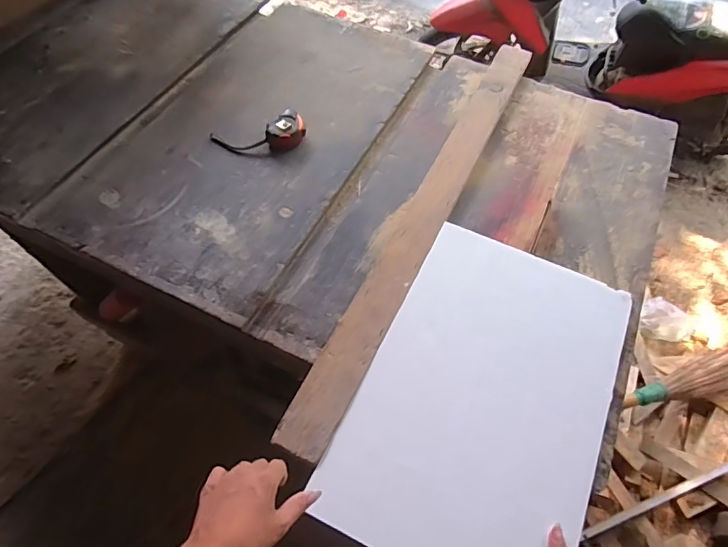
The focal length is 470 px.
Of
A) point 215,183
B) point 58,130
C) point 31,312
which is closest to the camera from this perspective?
point 215,183

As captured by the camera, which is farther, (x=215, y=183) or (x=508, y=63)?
(x=508, y=63)

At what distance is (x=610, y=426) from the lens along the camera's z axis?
0.649m

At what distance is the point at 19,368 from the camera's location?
171.2cm

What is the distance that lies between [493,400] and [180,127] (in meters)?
0.796

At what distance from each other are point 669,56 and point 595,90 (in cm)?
35.1

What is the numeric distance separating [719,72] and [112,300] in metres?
2.383

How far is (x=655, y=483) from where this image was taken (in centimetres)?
137.8

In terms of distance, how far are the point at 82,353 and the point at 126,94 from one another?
3.452 ft

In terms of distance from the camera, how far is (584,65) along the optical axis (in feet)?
7.160

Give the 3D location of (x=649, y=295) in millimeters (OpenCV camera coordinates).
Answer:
(1110, 84, 1740)

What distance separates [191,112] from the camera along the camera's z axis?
1.003 metres

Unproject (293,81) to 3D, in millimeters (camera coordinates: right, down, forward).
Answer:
(-150, -420, 1034)

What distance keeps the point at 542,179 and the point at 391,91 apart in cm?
38.9

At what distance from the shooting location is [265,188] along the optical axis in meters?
0.897

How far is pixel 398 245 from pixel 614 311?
363 mm

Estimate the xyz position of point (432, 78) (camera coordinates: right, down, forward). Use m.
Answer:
(0.161, -0.448, 1.062)

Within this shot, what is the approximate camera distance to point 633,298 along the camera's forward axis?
0.764 m

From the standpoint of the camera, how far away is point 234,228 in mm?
854

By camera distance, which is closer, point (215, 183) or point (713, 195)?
point (215, 183)

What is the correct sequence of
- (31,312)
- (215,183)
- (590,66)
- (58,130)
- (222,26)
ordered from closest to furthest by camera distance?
(215,183) < (58,130) < (222,26) < (31,312) < (590,66)

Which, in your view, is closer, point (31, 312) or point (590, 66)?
point (31, 312)

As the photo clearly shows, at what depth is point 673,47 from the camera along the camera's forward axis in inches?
70.28
